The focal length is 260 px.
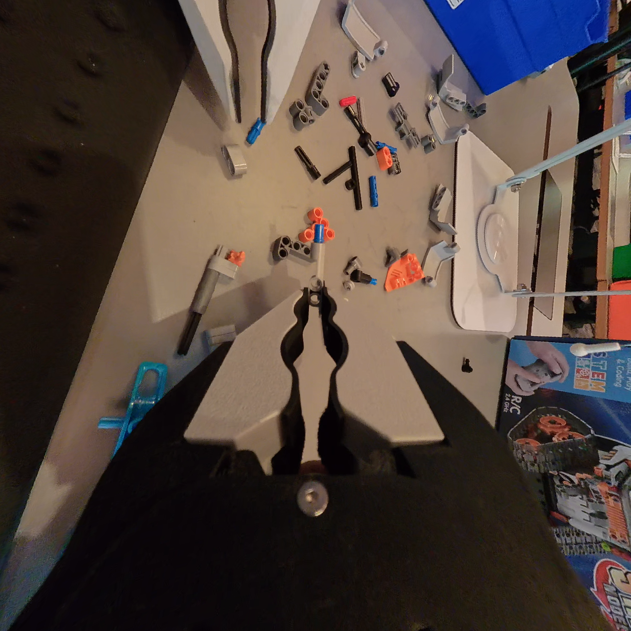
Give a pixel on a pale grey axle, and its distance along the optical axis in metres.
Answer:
[318,260], 0.130 metres

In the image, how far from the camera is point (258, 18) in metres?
0.16

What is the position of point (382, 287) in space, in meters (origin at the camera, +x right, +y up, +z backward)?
(0.057, 0.024, -0.224)

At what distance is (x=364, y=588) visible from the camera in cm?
4.0

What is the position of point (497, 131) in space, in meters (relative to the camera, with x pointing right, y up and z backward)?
(0.242, 0.244, -0.351)

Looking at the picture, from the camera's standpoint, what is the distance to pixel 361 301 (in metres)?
0.21

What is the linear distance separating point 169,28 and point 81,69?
47 mm

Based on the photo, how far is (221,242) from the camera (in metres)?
0.15

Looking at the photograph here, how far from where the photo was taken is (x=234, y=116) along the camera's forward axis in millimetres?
133

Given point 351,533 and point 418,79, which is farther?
point 418,79

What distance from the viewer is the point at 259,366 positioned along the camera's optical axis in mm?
83

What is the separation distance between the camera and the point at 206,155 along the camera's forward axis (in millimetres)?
144

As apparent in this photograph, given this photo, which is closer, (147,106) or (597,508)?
(147,106)

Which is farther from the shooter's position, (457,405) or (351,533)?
(457,405)

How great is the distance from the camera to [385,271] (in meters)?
0.23

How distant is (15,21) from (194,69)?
2.78 inches

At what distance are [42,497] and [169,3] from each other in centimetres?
21.8

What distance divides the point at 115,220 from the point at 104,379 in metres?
0.07
